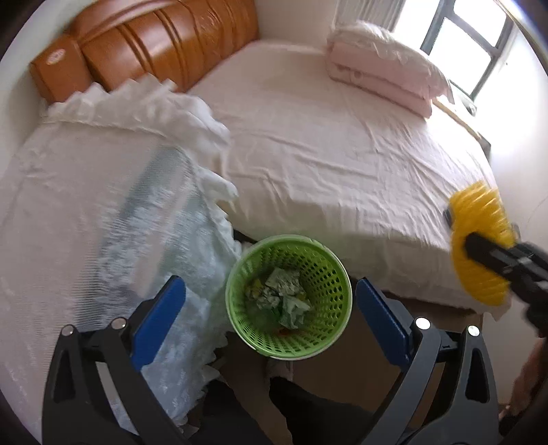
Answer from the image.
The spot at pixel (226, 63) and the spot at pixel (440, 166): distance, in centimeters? Estimated: 116.9 cm.
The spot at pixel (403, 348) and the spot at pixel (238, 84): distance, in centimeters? Estimated: 98.3 cm.
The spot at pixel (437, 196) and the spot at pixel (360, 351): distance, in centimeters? Estimated: 76.7 cm.
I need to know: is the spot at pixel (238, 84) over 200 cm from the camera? nope
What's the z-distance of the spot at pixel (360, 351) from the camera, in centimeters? Close to 80.7 cm.
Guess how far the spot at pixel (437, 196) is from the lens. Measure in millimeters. Maybe 610 mm.
